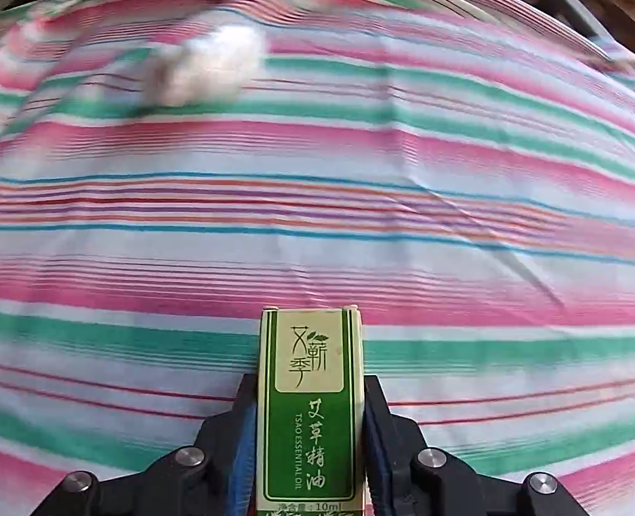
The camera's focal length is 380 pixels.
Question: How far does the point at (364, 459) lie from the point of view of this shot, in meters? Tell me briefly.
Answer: From the viewpoint of this photo, the point at (364, 459) is 0.091 meters away.

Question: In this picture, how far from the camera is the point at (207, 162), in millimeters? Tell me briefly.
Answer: The point at (207, 162) appears at a camera distance of 177 millimeters.

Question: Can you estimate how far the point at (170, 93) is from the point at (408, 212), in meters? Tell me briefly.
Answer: The Euclidean distance from the point at (408, 212) to the point at (170, 93) measures 0.143 meters.

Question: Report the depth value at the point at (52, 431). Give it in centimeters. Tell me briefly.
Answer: The estimated depth of the point at (52, 431) from the camera is 11.2 centimeters.

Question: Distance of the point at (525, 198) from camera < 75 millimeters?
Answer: No

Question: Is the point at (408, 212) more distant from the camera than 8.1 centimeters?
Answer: Yes

